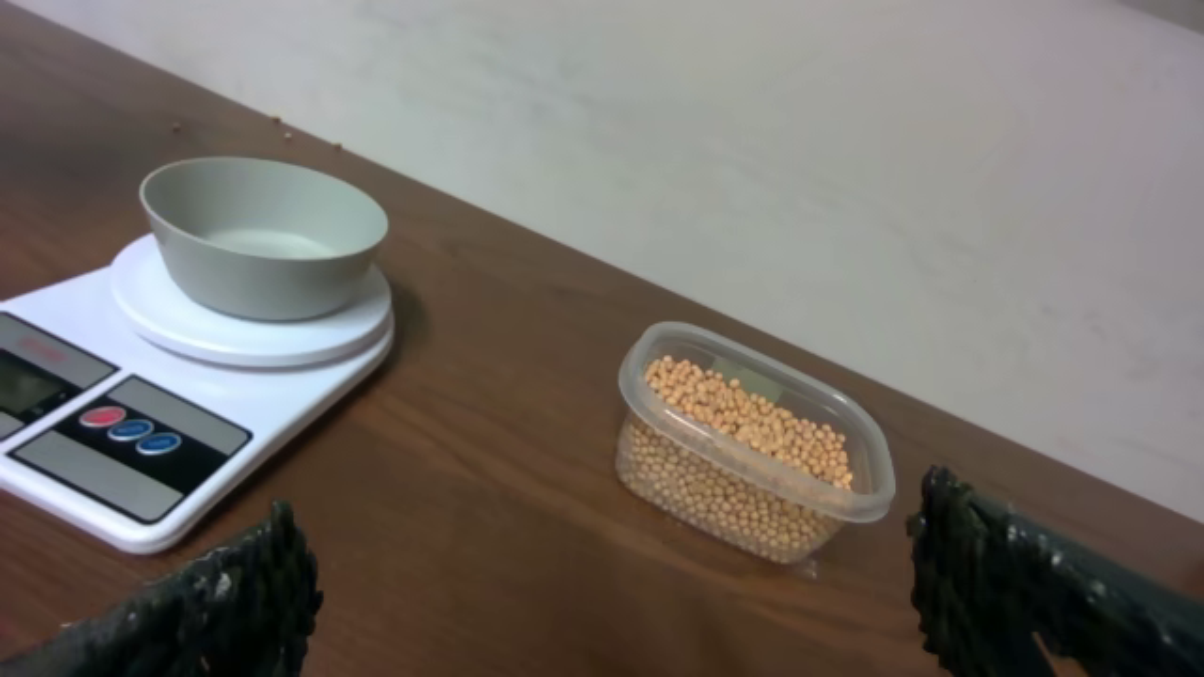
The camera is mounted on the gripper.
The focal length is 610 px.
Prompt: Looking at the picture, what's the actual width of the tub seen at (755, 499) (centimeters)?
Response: 14.5 cm, roughly.

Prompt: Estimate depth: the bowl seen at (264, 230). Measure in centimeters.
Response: It's roughly 37.5 cm from the lens.

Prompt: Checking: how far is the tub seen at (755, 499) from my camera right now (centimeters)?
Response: It's about 32.4 cm away.

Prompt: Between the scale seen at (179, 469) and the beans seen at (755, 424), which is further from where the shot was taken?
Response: The beans is farther.

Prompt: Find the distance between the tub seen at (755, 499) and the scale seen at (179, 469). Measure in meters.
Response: Around 0.270 m, point to point.

